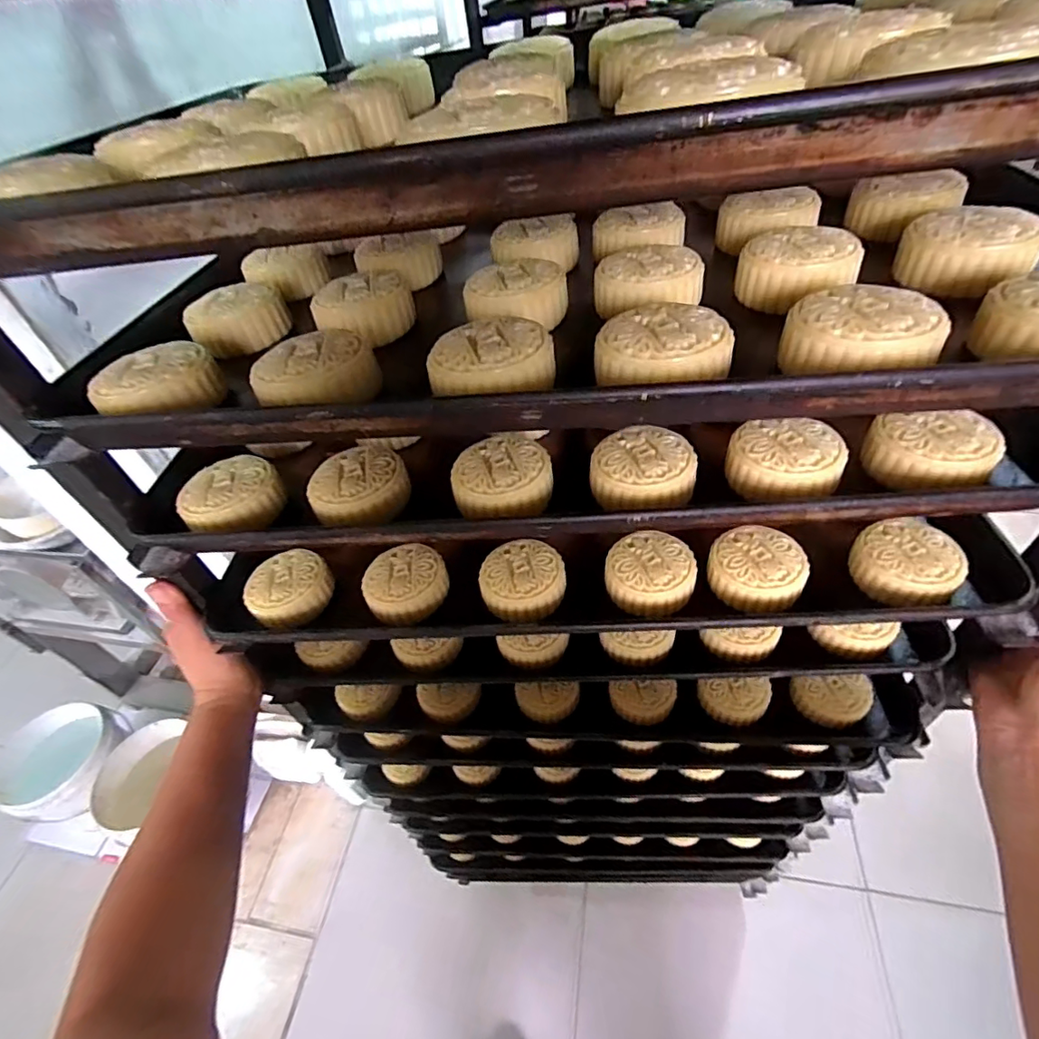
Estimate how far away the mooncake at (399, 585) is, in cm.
42.3
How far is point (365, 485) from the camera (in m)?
0.35
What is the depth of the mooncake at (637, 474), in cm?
33.8
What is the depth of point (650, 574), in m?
0.39
